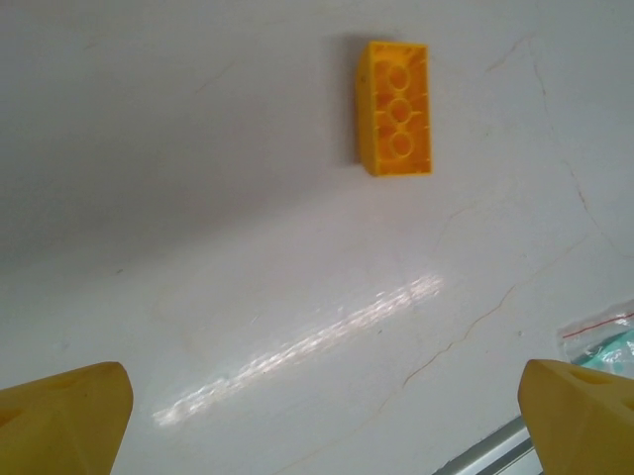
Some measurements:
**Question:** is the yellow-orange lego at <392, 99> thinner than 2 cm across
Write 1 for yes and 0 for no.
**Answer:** 0

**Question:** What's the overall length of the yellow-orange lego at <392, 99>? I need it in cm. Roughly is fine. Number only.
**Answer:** 6

